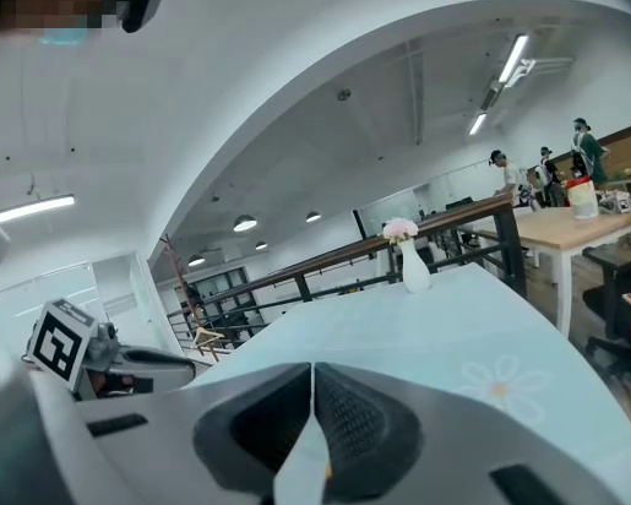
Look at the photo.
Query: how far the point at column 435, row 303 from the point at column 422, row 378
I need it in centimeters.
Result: approximately 31.2 cm
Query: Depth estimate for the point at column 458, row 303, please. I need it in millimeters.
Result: approximately 444 mm
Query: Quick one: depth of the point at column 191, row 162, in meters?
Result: approximately 1.620 m
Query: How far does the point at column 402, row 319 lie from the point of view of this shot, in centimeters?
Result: approximately 50.0 cm
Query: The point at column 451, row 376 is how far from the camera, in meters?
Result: approximately 0.230 m
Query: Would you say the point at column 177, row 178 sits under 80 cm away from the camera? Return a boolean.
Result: false
